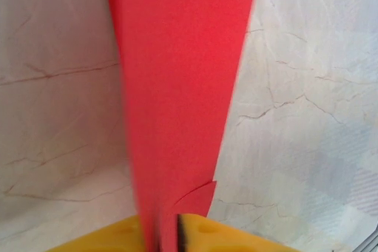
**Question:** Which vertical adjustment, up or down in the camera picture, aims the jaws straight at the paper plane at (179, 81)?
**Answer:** up

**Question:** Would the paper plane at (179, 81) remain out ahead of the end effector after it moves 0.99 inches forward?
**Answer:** Yes

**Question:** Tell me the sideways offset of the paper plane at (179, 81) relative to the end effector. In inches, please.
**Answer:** 0.2 to the right

